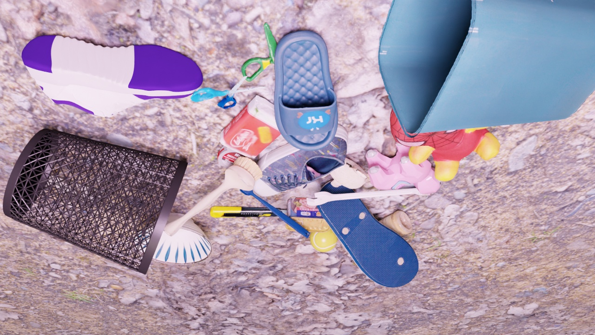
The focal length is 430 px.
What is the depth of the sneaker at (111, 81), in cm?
64.3
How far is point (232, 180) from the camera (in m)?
0.798
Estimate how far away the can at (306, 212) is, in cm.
93.4
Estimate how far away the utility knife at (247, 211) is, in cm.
96.4
